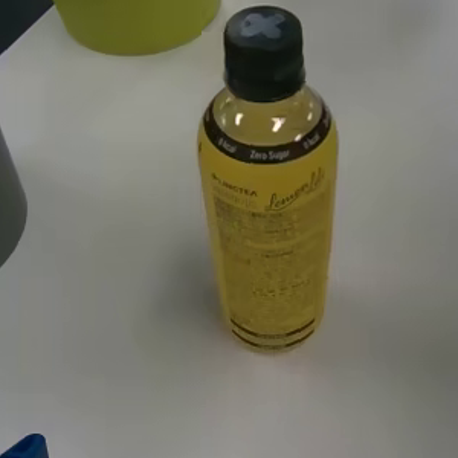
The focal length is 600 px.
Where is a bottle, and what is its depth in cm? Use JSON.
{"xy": [267, 156], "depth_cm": 24.2}
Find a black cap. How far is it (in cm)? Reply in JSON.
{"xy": [263, 54], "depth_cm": 21.6}
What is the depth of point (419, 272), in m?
0.41
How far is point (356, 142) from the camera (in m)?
0.48
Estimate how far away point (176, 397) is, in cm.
36.1
